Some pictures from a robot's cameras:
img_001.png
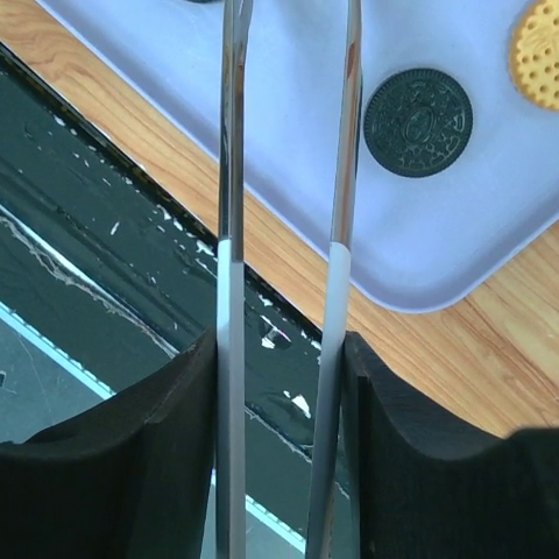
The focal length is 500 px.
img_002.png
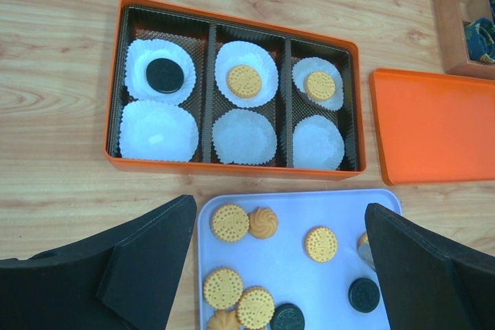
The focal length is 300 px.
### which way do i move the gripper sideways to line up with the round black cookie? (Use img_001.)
right

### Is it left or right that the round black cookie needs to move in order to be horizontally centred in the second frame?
left

